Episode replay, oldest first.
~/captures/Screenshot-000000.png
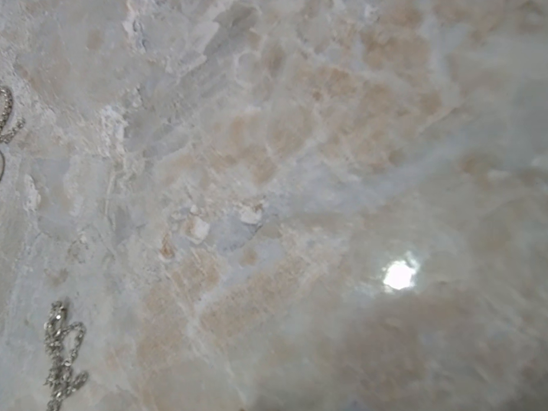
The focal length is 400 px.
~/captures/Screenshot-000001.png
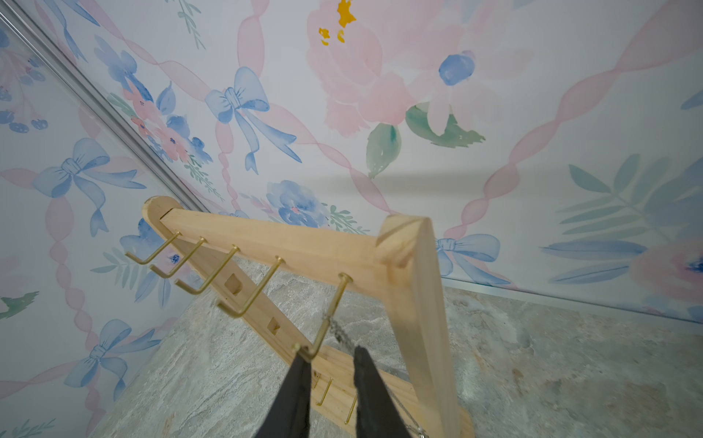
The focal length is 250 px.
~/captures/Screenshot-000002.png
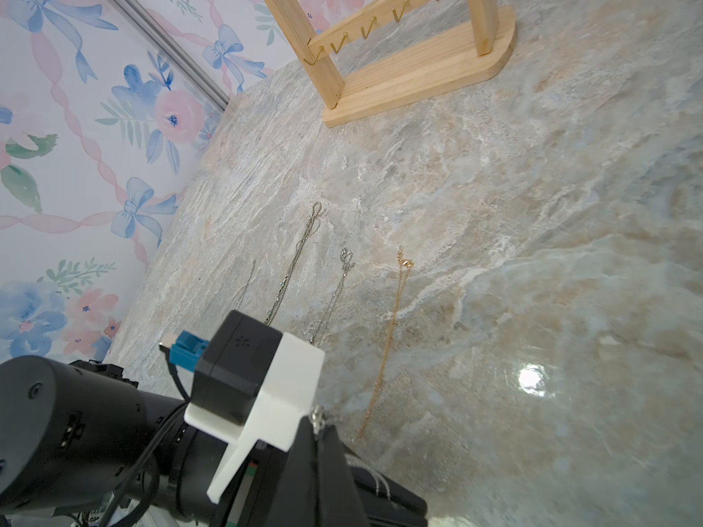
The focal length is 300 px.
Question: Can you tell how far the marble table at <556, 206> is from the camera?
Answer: 24.3 cm.

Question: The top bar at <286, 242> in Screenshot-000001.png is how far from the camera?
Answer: 11.9 cm.

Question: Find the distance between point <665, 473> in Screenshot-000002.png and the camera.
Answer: 16.5 cm.

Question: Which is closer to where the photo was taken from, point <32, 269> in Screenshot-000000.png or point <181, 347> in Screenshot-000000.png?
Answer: Point <181, 347> in Screenshot-000000.png.

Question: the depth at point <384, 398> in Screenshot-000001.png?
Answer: 6.7 cm.

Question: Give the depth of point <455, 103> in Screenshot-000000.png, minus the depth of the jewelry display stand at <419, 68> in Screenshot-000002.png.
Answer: -27.8 cm.

